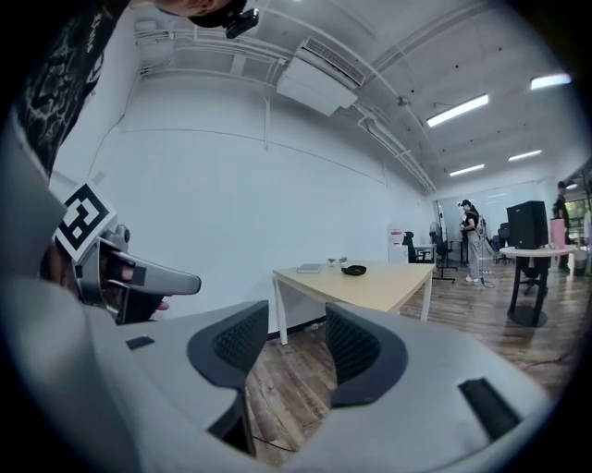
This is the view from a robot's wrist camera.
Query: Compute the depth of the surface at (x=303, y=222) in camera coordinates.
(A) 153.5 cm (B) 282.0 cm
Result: A
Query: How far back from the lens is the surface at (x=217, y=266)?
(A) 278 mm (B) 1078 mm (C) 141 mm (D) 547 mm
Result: B
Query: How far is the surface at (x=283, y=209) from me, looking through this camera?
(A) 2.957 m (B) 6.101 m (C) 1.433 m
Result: C
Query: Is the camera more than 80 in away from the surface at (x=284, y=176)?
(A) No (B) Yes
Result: A
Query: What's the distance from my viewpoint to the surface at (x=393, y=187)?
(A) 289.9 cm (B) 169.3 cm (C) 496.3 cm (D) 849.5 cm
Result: A
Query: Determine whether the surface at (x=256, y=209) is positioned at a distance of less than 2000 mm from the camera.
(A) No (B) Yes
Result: B
